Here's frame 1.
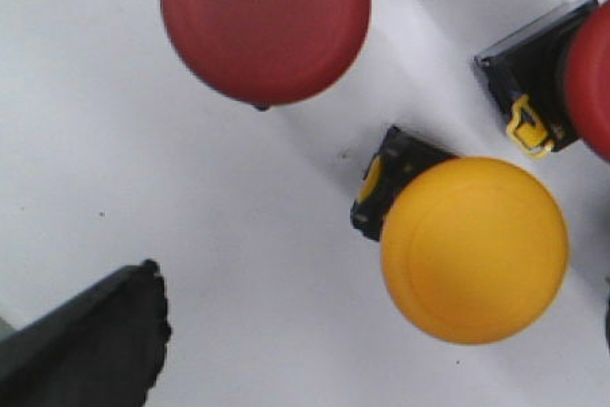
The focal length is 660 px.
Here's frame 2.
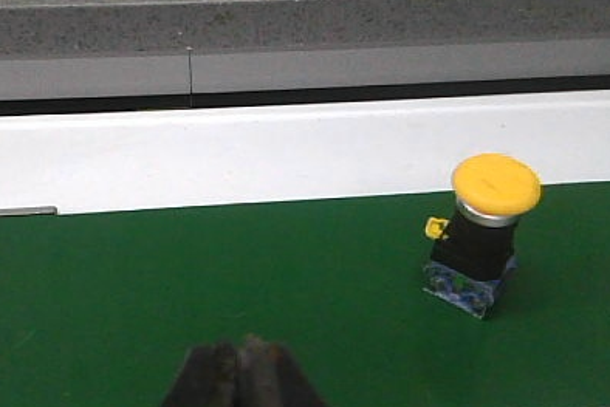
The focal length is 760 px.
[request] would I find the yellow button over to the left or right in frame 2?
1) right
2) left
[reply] 1
